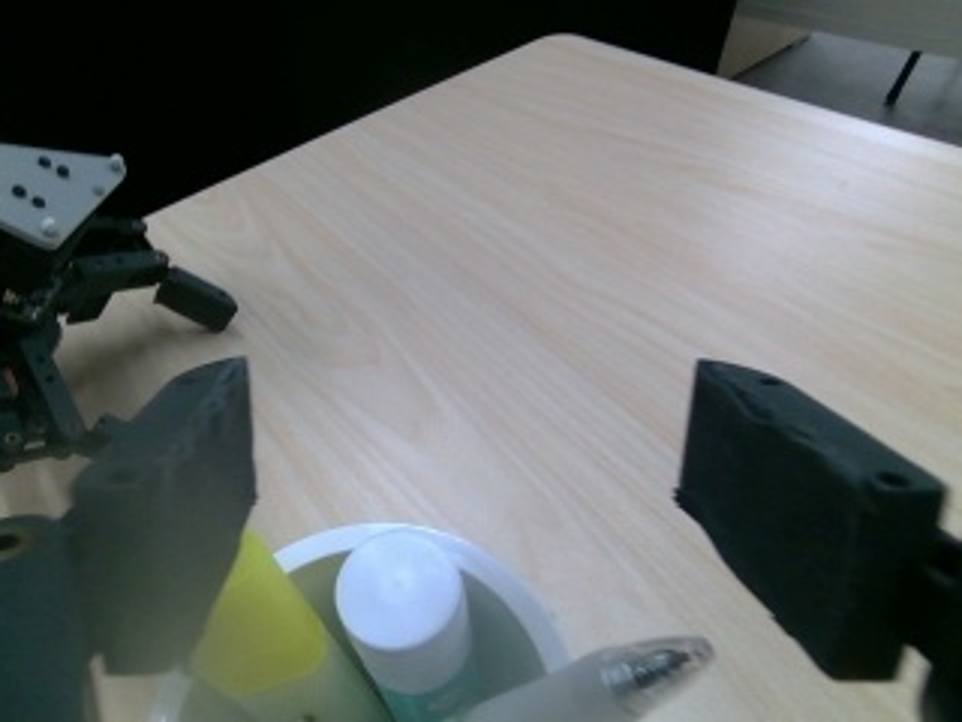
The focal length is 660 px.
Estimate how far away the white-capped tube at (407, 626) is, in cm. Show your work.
Physical size ≈ 2.4 cm
Edges: (348, 633), (468, 619)
Apparent size = √((468 - 348)² + (633 - 619)²) = 121 px
Distance = focal length × physical size / apparent size = 660 × 2.4 / 121 = 13.1 cm
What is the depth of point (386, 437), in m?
0.293
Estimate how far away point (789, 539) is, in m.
0.076
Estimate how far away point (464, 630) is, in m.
0.134
